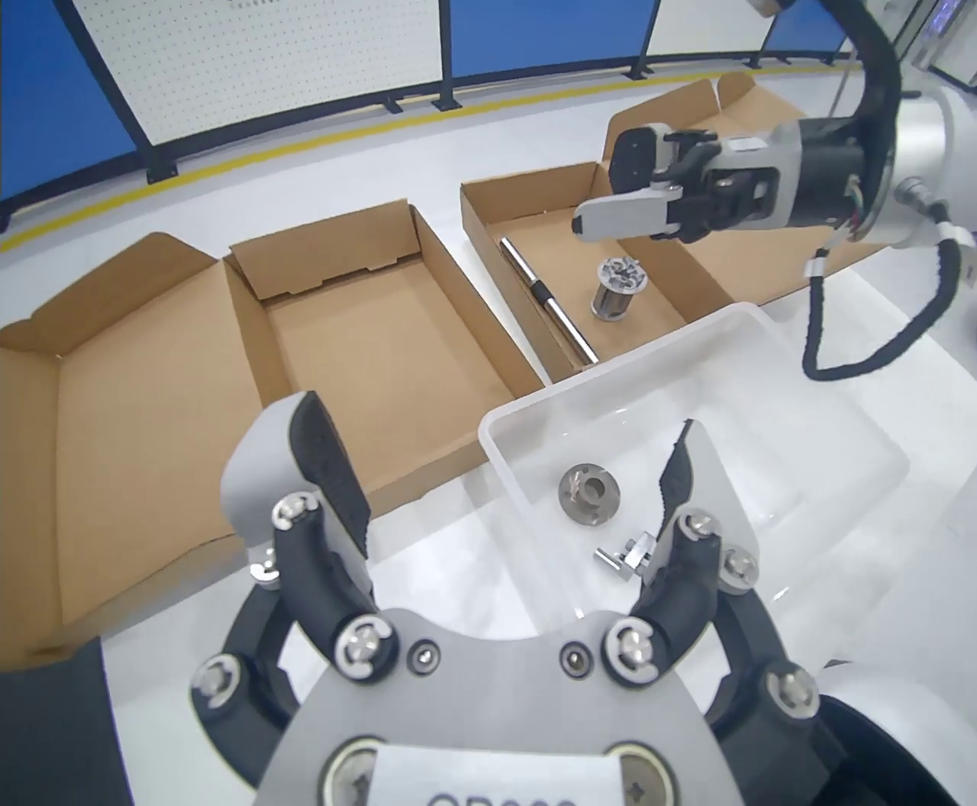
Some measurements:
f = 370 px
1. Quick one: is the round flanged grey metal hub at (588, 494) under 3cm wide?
No
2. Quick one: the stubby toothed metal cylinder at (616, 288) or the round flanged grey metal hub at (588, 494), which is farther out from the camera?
stubby toothed metal cylinder
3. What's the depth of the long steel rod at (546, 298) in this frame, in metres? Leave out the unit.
0.433
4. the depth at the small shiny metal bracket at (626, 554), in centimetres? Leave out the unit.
30.5
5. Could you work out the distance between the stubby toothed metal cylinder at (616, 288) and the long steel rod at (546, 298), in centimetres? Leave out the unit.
8.0
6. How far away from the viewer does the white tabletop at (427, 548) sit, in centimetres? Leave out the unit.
30.7
